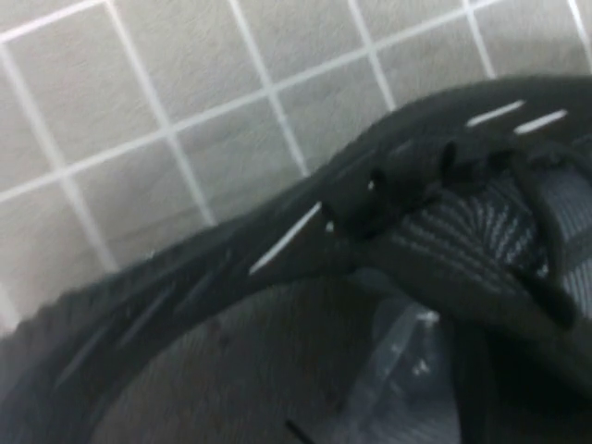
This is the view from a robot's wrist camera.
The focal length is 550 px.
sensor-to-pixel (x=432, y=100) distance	20 centimetres
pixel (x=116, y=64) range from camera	19 centimetres
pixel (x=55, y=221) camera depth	20 centimetres
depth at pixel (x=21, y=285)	20 centimetres
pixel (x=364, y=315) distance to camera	19 centimetres
